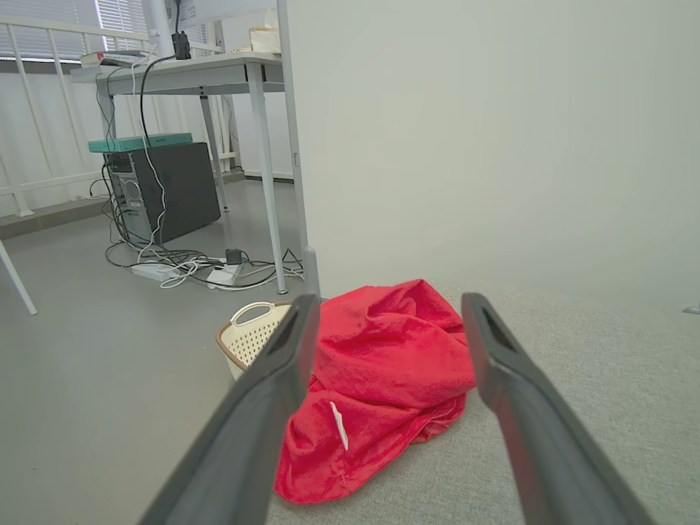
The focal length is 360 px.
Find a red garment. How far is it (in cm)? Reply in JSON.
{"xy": [394, 369], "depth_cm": 28.9}
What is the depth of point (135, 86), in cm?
129.4
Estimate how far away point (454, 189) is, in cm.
83.7
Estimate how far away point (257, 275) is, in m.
1.476
